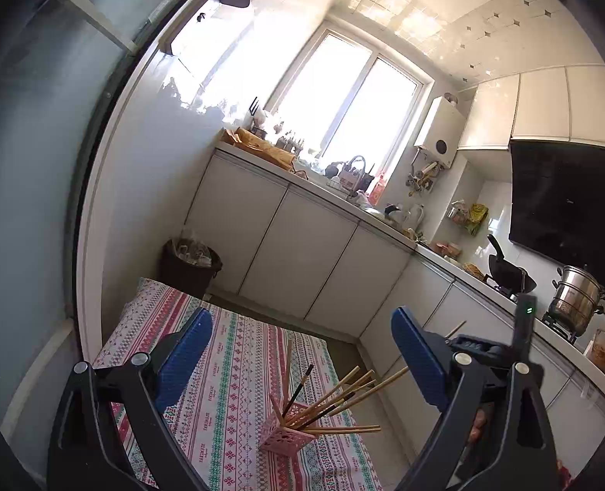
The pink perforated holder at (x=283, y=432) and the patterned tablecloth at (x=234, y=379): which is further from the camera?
The patterned tablecloth

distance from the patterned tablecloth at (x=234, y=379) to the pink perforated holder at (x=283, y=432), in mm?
~202 mm

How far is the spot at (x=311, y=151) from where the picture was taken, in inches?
~65.4 in

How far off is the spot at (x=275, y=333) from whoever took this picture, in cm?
~69.7 cm

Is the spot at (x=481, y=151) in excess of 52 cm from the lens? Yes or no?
Yes

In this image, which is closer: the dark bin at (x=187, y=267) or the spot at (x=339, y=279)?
The dark bin at (x=187, y=267)

